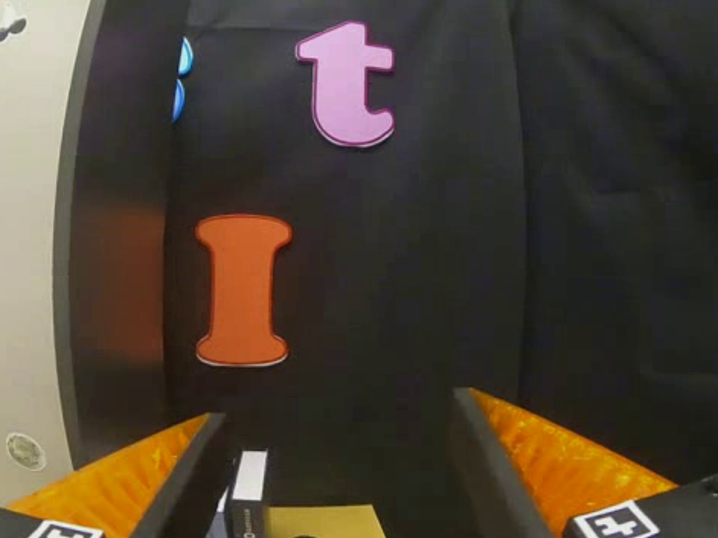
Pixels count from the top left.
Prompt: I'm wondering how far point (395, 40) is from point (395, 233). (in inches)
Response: Estimated: 18 inches.

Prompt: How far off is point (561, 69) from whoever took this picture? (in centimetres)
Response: Approximately 89 centimetres.

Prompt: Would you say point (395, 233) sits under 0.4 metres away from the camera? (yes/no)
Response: no

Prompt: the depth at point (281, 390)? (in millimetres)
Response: 884 millimetres, roughly.

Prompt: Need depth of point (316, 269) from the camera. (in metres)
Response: Roughly 0.88 metres from the viewpoint.

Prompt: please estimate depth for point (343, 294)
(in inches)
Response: Roughly 35 inches.

